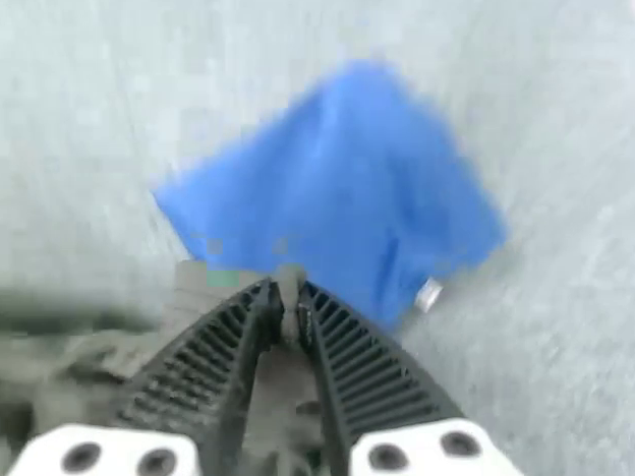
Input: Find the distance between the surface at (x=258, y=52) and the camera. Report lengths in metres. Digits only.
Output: 0.308
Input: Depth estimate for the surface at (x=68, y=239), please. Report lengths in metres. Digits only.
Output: 0.276
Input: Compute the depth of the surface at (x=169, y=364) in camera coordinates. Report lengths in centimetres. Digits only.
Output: 9.6
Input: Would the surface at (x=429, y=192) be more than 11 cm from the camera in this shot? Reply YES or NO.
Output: YES
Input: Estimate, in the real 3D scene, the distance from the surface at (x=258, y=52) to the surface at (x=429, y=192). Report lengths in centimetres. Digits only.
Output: 14.8
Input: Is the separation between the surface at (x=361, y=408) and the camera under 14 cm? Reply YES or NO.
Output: YES
